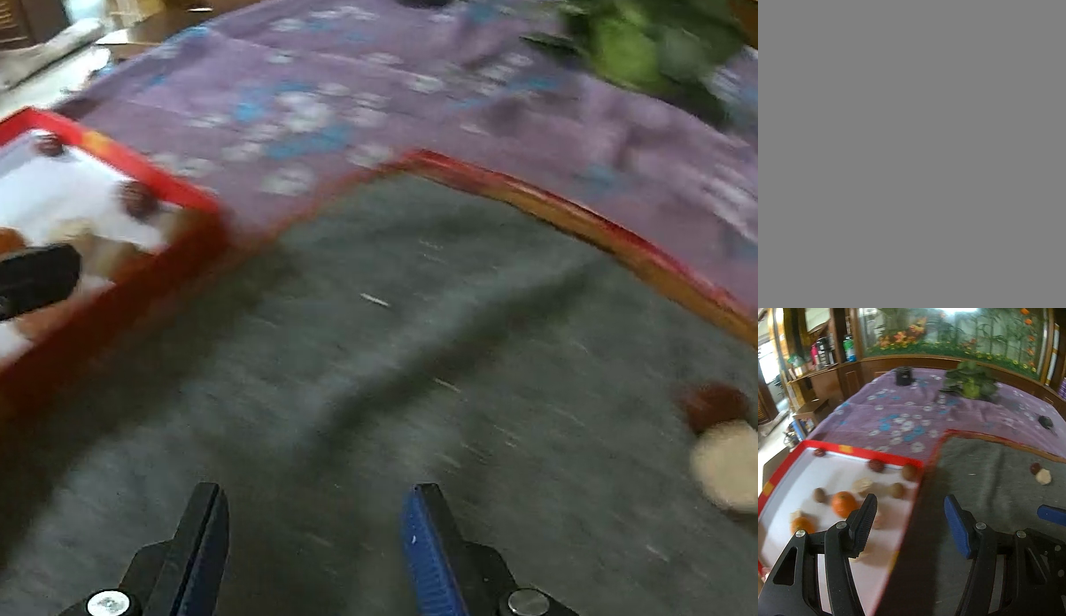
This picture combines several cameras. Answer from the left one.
- Give me the difference in range between the spot at (610,41) and the grey mat seen at (392,354), the first being farther. Roughly is fine.
- 0.13 metres
- Quick sanity check: the dark red fruit seen at (716,404) more than 0.11 metres out from the camera?
- yes
- Between the spot at (221,499) and the spot at (600,401), how much farther out is the latter? Roughly is fine.
- 0.08 metres
- Does the spot at (415,403) appear closer to the camera than the spot at (565,272) in this picture?
- yes
- So how far away from us is the spot at (425,93) in this picture? Roughly is fine.
- 0.34 metres
- What's the straight distance from the dark red fruit seen at (716,404) over to the grey mat seen at (392,354)? Roughly is fine.
- 0.12 metres
- Measure the straight-line distance from the spot at (600,401) to the spot at (415,403). Roughly is fine.
- 0.07 metres
- Give me the range from the camera to the spot at (700,135). Roughly is fine.
- 0.30 metres
